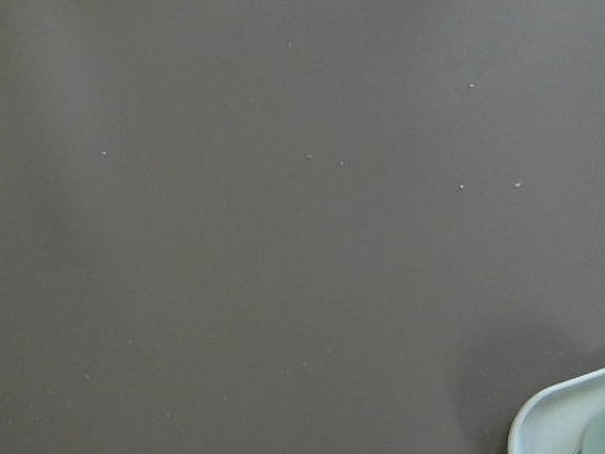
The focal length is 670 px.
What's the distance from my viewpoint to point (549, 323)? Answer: Approximately 0.349 meters.
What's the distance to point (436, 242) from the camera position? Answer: Approximately 0.356 meters.
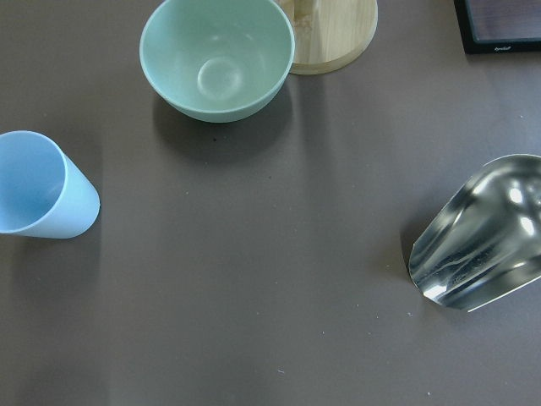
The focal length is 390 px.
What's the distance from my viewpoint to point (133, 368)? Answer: Approximately 0.320 meters.
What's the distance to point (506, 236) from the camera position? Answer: Approximately 0.326 meters.
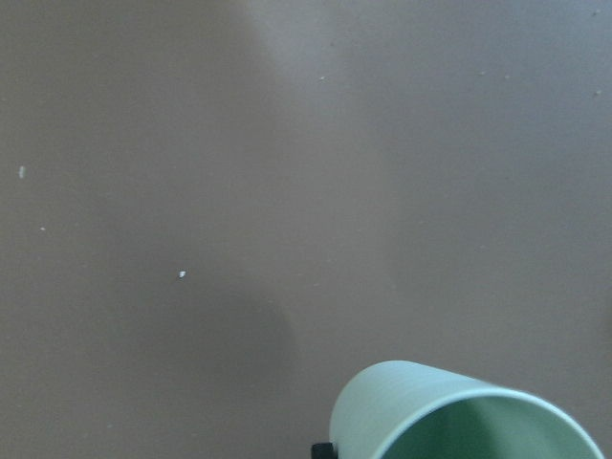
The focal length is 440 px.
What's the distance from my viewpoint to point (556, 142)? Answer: Approximately 0.274 meters.
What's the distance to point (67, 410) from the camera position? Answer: Approximately 0.236 meters.
